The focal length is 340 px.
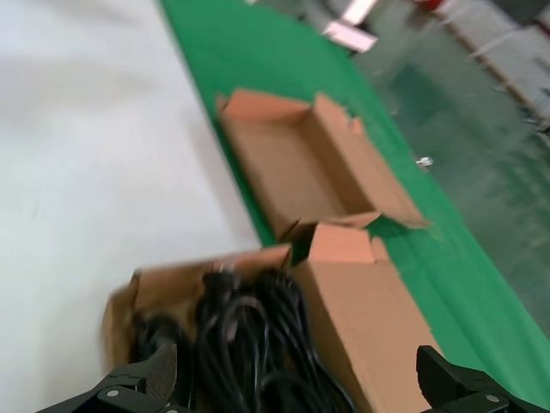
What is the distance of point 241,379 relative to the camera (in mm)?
279

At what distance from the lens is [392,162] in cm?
78.8

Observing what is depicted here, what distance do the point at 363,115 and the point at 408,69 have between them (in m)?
4.144

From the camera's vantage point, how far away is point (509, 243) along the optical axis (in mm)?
2958

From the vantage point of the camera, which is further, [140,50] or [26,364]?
[140,50]

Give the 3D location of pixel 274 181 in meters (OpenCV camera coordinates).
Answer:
(-0.003, -0.041, 0.518)

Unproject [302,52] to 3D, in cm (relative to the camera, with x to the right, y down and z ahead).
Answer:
(6.7, -41.5, 89.3)

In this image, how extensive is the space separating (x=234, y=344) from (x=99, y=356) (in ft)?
0.363

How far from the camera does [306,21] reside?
9.529ft

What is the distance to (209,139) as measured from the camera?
50.4 centimetres

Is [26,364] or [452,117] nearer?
[26,364]

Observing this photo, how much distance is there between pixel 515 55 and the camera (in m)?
5.967

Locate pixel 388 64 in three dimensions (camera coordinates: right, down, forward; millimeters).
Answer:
(1359, -1744, 4058)

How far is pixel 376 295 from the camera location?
0.459 m

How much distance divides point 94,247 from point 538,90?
7484 mm

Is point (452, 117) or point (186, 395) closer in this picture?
point (186, 395)

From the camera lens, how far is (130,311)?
0.298 m

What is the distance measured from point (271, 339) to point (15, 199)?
0.916 feet

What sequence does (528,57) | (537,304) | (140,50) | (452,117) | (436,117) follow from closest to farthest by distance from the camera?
(140,50)
(537,304)
(436,117)
(452,117)
(528,57)

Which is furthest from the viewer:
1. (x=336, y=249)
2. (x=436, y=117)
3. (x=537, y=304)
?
(x=436, y=117)

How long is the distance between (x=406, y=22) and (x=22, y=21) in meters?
6.582

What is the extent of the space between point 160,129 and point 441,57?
640.3 cm

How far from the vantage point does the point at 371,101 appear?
3.098ft
